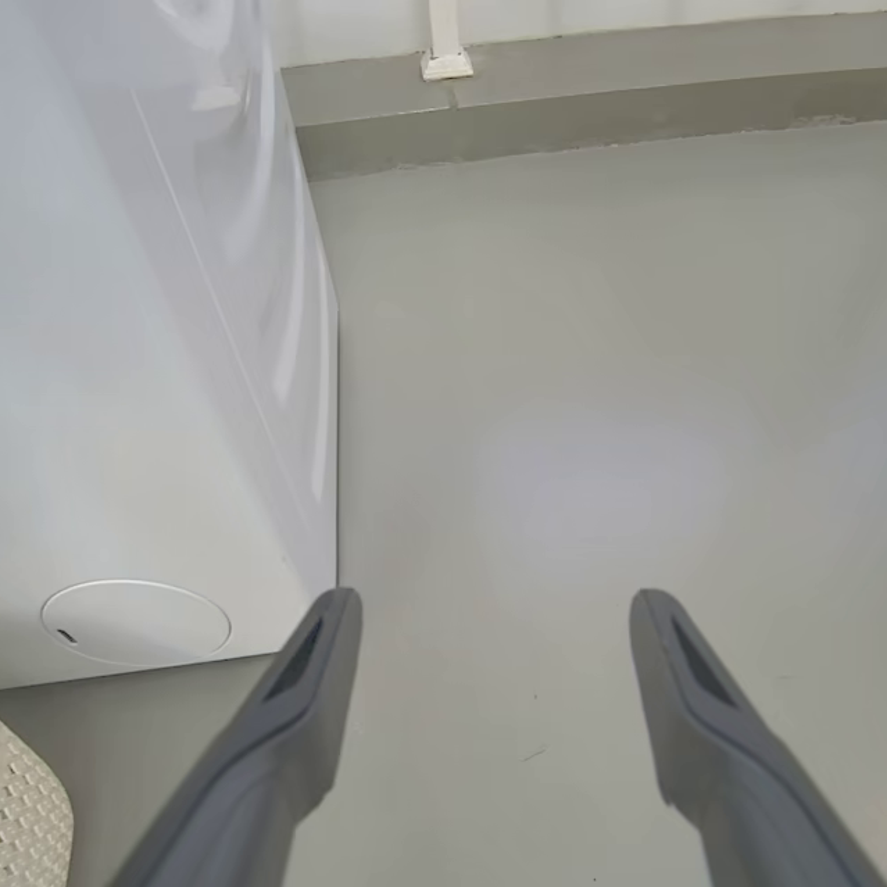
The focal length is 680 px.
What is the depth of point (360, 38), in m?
0.931
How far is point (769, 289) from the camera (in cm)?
71.7
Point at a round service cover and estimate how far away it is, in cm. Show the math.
Location: (136, 619)
Edges: (41, 608), (227, 638)
Size in pixels = √((227 - 41)² + (638 - 608)²) = 188 px
Physical size ≈ 11.2 cm
Depth = focal length · physical size / size in pixels = 680 · 11.2 / 188 = 40.5 cm
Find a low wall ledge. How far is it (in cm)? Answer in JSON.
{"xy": [696, 97], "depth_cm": 89.0}
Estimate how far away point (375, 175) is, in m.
0.917
